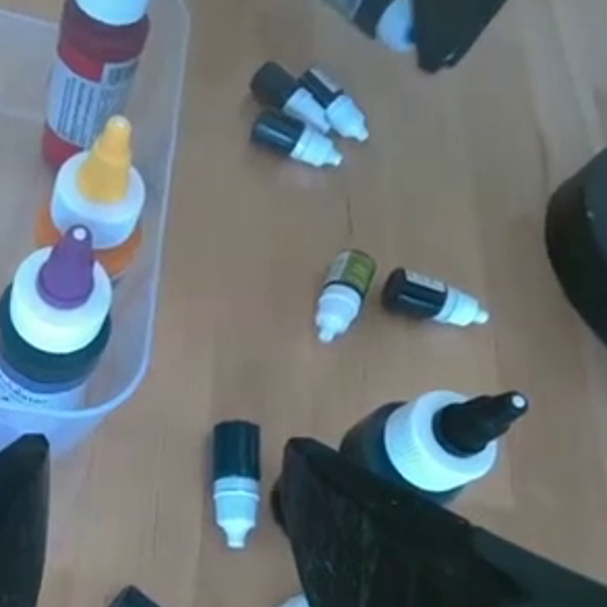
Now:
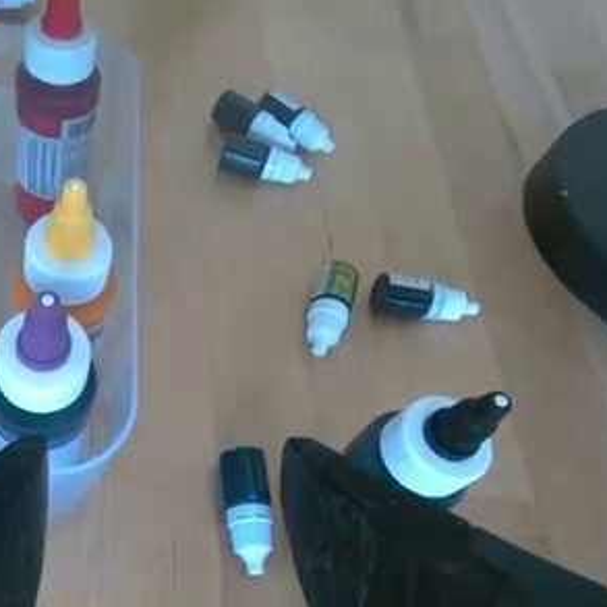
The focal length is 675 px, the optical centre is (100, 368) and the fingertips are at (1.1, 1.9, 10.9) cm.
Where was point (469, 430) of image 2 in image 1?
[480, 426]
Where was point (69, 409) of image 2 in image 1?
[80, 352]
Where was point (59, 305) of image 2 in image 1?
[88, 242]
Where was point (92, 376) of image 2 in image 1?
[107, 323]
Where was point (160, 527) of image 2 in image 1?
[146, 488]
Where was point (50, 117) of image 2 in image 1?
[92, 57]
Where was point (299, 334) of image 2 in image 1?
[308, 317]
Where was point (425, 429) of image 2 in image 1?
[434, 422]
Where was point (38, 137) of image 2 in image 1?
[76, 77]
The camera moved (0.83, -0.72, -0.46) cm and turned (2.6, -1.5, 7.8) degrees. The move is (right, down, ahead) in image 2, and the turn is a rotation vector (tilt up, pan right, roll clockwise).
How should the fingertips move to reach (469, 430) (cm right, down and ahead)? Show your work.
Match in image 1: (480, 426)
Lens distortion: small
With the camera's turn undone = (480, 426) rotated by (-2.6, 1.5, -7.8) degrees = (511, 404)
Parallax in x = 511 − 469 = 42 px
Pixels from centre = 511 − 100 = 411 px
Depth = (focal length × move right − pixels from centre × move ahead) ÷ parallax = (675 × 0.83 − 411 × (-0.46)) ÷ 42 = (560.25 − (-189.06)) ÷ 42 = 749.31 ÷ 42 = 17.8 cm
Right of the camera = (x − centre x) × depth ÷ focal length = (469 − 100) × 17.8 ÷ 675 = 9.7 cm
Down from the camera = (y − centre y) × depth ÷ focal length = (430 − 368) × 17.8 ÷ 675 = 1.6 cm
From the fingertips = (right, down, depth) − fingertips = (9.7, 1.6, 17.8) − (1.1, 1.9, 10.9) = (8.6, -0.3, 6.9) cm
Between the fingers? no
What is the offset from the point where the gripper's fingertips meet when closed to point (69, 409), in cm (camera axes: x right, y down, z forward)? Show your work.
Match in image 1: (80, 352)
Lens distortion: small
With the camera's turn undone = (80, 352) rotated by (-2.6, 1.5, -7.8) degrees = (98, 384)
Parallax in x = 98 − 69 = 29 px
Pixels from centre = 98 − 100 = -2 px
Depth = (focal length × move right − pixels from centre × move ahead) ÷ parallax = (675 × 0.83 − (-2) × (-0.46)) ÷ 29 = (560.25 − 0.92) ÷ 29 = 559.33 ÷ 29 = 19.3 cm
Right of the camera = (x − centre x) × depth ÷ focal length = (69 − 100) × 19.3 ÷ 675 = -0.9 cm
Down from the camera = (y − centre y) × depth ÷ focal length = (409 − 368) × 19.3 ÷ 675 = 1.2 cm
From the fingertips = (right, down, depth) − fingertips = (-0.9, 1.2, 19.3) − (1.1, 1.9, 10.9) = (-2.0, -0.7, 8.4) cm
Between the fingers? no
